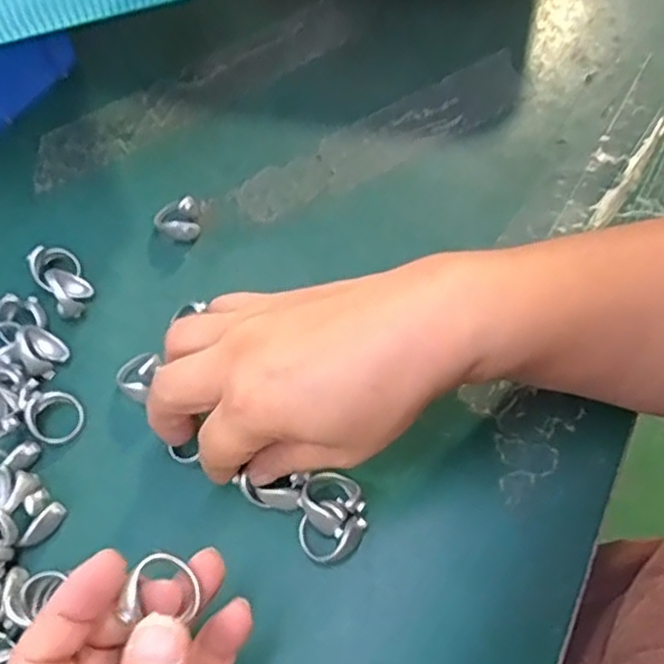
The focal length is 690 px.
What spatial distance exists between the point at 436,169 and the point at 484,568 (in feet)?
0.745

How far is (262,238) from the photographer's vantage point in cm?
38.9

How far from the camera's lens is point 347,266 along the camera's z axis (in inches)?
14.94

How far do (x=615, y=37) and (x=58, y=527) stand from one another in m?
0.443

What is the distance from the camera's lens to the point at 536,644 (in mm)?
282

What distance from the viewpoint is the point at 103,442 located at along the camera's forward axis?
1.081ft

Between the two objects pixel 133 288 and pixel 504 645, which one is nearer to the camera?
pixel 504 645

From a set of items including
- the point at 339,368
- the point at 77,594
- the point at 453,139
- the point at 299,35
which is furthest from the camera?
the point at 299,35

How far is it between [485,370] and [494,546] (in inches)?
3.67

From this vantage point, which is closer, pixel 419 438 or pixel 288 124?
pixel 419 438

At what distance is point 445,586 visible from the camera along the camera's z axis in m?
0.295

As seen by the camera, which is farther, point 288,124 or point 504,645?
point 288,124

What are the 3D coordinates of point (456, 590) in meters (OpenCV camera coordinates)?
(0.054, 0.112, 0.294)

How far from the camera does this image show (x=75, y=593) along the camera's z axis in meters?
0.216

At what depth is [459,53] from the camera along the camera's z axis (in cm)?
45.4

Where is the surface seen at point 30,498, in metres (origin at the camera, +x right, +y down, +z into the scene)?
(-0.130, 0.072, 0.299)

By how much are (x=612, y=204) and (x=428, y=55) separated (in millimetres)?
158

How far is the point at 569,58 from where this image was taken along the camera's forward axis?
0.449 metres

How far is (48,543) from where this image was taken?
308 mm

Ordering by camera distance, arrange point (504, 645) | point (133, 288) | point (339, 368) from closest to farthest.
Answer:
point (339, 368) < point (504, 645) < point (133, 288)

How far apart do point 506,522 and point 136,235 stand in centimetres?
24.8

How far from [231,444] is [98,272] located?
6.38 inches

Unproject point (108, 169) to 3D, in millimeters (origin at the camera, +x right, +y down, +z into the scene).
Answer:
(-131, -95, 413)
